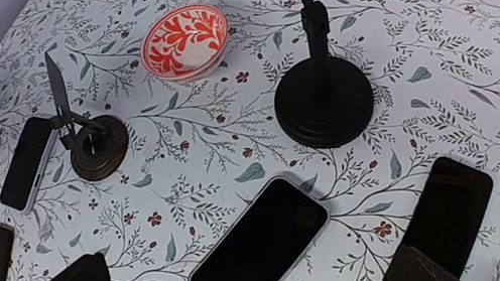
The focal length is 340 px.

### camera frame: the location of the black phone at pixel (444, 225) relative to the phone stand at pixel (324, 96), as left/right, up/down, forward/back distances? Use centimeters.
right 10.8 centimeters; down 12.4 centimeters; back 8.3 centimeters

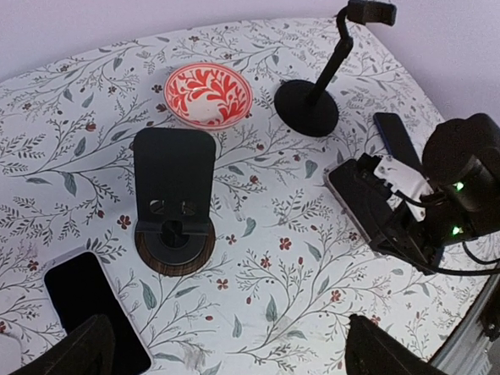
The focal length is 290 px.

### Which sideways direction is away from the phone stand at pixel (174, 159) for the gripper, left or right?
right

